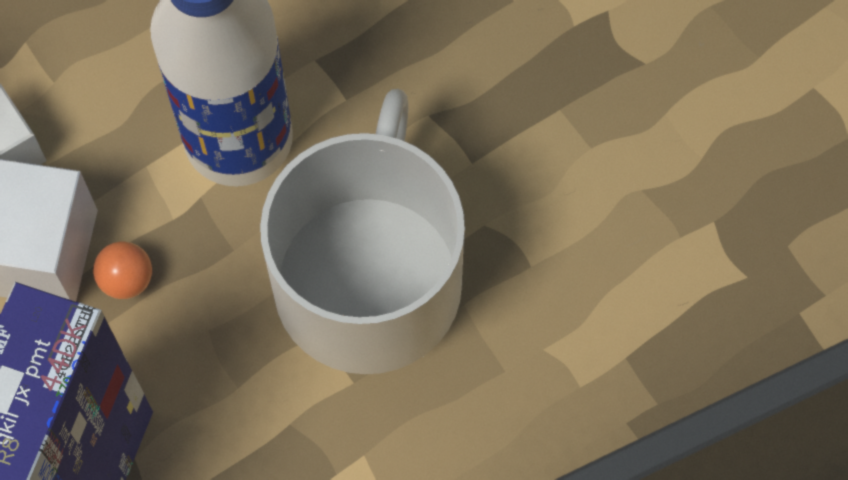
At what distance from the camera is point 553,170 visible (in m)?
0.94

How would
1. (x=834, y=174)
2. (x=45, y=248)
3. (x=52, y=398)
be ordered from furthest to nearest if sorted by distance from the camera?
(x=834, y=174), (x=45, y=248), (x=52, y=398)

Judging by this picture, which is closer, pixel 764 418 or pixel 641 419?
pixel 764 418

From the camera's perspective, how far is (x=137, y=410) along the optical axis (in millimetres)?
861

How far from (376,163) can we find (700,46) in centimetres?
18.9

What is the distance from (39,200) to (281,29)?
16.3cm

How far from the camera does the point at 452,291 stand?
863 millimetres

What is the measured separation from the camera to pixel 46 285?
2.900ft

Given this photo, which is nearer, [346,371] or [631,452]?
[631,452]

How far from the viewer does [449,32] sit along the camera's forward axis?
962 mm

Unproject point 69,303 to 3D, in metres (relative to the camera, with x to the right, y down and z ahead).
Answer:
(-0.140, 0.025, 0.751)

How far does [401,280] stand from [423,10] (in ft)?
0.48

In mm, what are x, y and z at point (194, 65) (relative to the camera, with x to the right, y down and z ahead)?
(-98, -75, 817)

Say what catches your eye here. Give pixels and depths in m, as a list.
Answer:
- ball (122,270): 0.890 m

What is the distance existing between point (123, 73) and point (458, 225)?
8.44 inches

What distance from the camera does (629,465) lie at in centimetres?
40.9

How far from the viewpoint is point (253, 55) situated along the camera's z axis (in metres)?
0.82

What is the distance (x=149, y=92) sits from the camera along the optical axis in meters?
0.95
